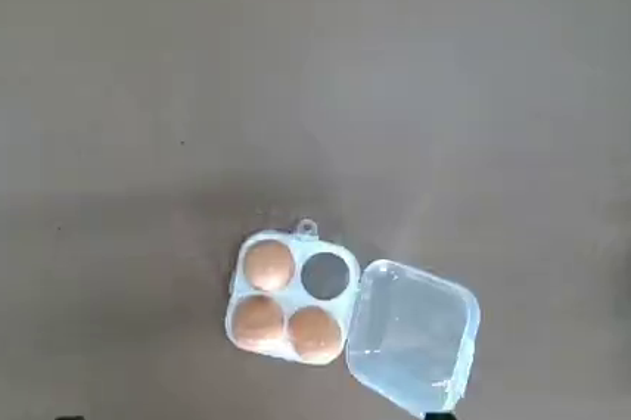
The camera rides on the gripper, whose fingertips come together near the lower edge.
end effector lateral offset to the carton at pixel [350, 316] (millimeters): 54 to the right
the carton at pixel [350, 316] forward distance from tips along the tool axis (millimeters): 297
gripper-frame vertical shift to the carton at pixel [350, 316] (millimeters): 59 down
